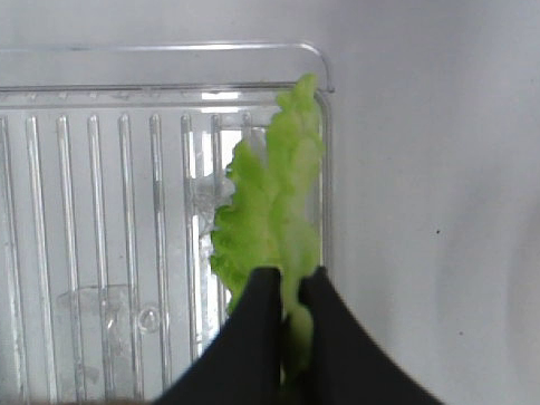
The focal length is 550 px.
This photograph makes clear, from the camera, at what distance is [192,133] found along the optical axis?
201 mm

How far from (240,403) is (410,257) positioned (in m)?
0.146

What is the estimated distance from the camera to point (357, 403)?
0.071 metres

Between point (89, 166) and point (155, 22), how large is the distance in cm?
5.8

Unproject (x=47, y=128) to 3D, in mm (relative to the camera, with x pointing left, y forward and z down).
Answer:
(81, 203, -27)

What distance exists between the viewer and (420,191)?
202 millimetres

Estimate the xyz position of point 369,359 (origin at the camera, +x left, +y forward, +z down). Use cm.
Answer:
(-1.5, 8.3, 2.3)

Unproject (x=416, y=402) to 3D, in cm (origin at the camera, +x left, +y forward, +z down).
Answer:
(-1.8, 7.1, 2.5)

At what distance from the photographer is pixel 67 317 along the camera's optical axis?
0.216 metres

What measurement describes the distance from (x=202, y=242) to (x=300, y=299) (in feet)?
0.359

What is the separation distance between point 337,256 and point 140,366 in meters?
0.087

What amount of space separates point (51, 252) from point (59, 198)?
21 millimetres

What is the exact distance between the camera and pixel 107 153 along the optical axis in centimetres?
20.4

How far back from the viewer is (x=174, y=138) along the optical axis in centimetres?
20.1

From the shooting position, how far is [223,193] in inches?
8.03

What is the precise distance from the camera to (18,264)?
0.213 meters

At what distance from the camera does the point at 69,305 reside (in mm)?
215

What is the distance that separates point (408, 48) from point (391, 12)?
14mm
